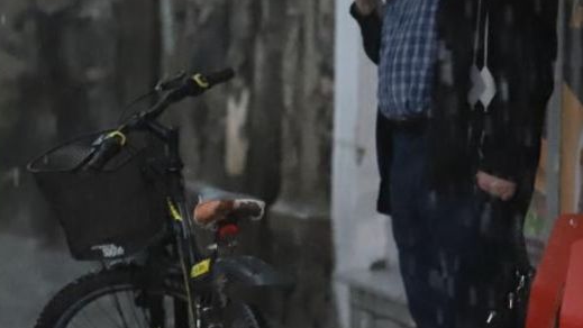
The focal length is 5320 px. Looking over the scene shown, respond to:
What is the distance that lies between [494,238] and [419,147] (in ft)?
1.14

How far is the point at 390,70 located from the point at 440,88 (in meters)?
0.36

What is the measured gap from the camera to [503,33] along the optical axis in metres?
14.1

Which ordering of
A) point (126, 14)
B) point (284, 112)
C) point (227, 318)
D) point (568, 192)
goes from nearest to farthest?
point (227, 318) < point (568, 192) < point (284, 112) < point (126, 14)

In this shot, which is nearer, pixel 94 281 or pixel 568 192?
pixel 94 281

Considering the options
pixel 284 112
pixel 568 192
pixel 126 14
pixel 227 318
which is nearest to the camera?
pixel 227 318

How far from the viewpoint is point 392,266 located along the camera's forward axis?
2013 centimetres

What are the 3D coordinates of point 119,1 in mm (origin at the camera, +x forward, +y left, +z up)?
(26971, 871, 823)

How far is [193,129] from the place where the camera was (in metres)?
24.4

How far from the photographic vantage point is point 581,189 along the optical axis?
16.8 m

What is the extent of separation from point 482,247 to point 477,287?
11 cm

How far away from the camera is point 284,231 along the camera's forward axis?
69.4 feet

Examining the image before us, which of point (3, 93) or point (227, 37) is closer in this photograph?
point (227, 37)

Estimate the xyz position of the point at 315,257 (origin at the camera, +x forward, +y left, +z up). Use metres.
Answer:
(20.70, -0.09, -0.36)

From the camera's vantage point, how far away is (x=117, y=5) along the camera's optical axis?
27.0m

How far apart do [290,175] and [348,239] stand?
108cm

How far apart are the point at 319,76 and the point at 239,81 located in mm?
2087

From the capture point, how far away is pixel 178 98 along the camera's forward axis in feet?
46.4

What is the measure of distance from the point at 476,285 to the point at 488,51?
0.71m

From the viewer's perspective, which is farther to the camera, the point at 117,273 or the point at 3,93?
the point at 3,93

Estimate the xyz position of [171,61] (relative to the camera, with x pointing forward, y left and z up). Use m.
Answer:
(25.65, 0.58, 0.50)

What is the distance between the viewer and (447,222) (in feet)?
48.2

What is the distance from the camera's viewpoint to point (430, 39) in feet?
47.7
